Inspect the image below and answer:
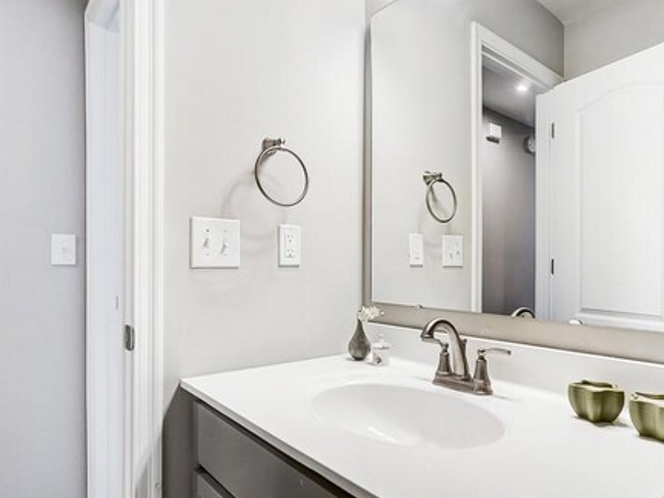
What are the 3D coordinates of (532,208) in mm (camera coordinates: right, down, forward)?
(468, -94, 1007)

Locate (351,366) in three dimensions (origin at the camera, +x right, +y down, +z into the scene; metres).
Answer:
(0.06, 0.32, 1.21)

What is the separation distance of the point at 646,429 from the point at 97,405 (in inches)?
72.7

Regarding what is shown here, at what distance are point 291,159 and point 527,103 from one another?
0.64 metres

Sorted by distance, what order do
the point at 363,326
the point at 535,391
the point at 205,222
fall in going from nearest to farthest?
the point at 535,391 < the point at 205,222 < the point at 363,326

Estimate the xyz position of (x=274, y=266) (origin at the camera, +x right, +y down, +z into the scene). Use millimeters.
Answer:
(-150, 51, 1266)

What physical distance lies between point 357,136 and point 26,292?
1.32m

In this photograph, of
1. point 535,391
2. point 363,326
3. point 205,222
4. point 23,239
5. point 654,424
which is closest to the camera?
point 654,424

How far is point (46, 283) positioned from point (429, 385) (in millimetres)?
1505

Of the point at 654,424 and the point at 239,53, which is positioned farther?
the point at 239,53

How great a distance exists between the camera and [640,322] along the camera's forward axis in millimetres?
802

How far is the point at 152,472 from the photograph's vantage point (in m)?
1.07

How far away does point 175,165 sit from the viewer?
1.13 metres

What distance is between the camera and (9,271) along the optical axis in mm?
1747

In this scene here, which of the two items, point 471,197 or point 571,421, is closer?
point 571,421

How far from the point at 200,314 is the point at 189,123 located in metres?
0.46

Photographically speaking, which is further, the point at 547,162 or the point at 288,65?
the point at 288,65

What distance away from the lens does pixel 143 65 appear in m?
1.11

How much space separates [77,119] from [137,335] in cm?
120

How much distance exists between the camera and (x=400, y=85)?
1.37 meters

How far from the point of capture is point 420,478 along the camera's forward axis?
0.56 meters

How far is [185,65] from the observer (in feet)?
3.80

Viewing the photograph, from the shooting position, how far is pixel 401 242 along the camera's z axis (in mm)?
1339
